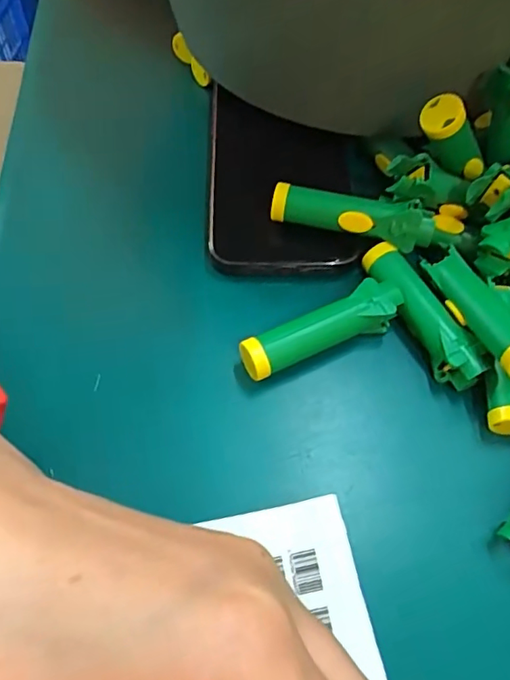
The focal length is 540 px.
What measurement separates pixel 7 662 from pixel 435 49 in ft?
0.947

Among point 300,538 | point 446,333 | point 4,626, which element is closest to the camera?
point 4,626

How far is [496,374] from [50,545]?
0.198 m

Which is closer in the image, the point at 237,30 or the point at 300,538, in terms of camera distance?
the point at 300,538

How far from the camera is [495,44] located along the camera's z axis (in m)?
0.257

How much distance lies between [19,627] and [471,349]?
20.6cm

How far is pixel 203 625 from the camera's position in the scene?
11.1 cm

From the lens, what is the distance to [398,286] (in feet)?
0.864

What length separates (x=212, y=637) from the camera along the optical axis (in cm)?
10.9

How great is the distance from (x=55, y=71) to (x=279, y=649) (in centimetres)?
37.5

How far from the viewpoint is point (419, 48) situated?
25.9 cm

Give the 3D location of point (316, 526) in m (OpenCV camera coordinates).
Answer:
(0.024, 0.072, 0.208)

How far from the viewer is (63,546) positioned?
0.120 m

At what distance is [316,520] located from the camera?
0.209 meters

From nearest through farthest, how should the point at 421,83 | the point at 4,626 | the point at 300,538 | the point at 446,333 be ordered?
the point at 4,626, the point at 300,538, the point at 446,333, the point at 421,83

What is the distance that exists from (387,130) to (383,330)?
0.396 ft

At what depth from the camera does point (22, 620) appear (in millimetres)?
108

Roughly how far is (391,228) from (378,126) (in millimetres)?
74

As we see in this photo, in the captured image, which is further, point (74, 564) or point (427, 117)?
point (427, 117)

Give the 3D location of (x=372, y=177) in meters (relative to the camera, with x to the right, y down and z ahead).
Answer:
(0.072, -0.100, 0.332)

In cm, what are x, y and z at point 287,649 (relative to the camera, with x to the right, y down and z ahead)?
(0.7, 6.5, 11.4)

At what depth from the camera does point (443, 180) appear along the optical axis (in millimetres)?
272

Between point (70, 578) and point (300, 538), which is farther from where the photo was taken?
point (300, 538)
